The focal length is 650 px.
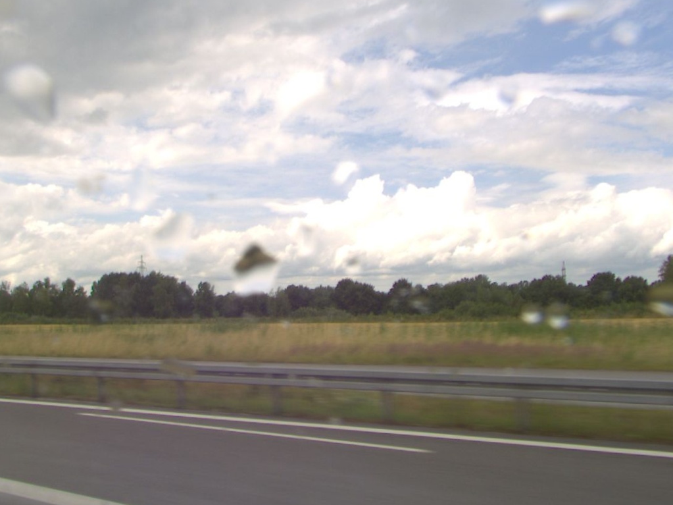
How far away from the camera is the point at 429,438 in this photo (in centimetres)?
876

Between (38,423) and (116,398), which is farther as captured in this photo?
(116,398)

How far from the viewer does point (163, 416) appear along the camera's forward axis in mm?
10185

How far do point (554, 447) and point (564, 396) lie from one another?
1209 millimetres

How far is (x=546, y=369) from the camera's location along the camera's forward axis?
60.5ft

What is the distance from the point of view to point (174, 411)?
1084 centimetres

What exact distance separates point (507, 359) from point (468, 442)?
39.6 ft

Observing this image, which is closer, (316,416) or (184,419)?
(184,419)

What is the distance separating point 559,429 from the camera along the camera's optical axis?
9681 mm

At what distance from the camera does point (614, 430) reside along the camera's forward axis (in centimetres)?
957

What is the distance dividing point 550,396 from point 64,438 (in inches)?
266

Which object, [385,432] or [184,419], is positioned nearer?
[385,432]

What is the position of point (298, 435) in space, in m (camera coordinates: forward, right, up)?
(8.64, -0.52, -2.39)

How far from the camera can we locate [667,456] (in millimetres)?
7971

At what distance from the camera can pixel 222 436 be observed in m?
8.43

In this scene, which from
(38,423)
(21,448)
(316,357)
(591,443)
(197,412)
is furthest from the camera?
(316,357)

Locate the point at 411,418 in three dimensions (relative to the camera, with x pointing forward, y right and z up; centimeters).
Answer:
(1046, 118, -256)

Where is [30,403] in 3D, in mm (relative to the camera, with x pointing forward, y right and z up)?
(11677, -5927, -2771)

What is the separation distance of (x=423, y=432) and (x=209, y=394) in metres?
7.02

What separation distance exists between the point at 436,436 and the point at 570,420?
11.2ft

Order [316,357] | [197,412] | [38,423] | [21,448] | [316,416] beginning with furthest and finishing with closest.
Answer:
[316,357], [197,412], [316,416], [38,423], [21,448]

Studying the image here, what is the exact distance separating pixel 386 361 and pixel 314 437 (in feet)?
41.1

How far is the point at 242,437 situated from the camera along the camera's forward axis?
838 cm
